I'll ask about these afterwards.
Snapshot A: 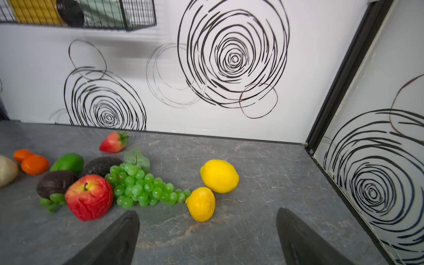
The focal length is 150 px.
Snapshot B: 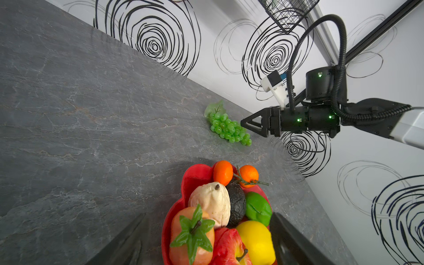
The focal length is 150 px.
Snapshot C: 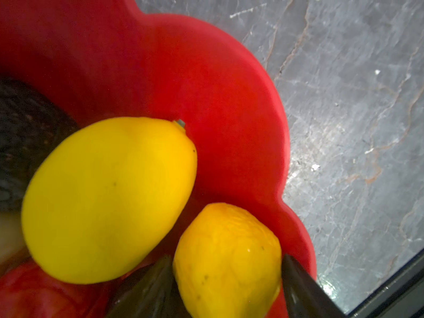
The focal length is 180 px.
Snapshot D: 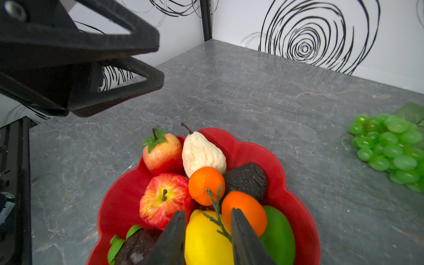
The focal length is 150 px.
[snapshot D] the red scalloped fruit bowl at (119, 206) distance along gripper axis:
7.9 centimeters
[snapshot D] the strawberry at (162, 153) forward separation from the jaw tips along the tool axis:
10.9 centimeters
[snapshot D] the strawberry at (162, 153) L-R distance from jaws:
6.0 centimeters left
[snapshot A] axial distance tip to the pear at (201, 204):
12.3 centimeters
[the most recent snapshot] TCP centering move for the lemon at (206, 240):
0.1 centimeters right and 7.1 centimeters down
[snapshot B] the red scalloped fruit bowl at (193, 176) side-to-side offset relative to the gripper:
2.7 centimeters left
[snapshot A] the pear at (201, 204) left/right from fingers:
0.8 centimeters left
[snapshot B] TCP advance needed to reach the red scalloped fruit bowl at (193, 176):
12.9 centimeters
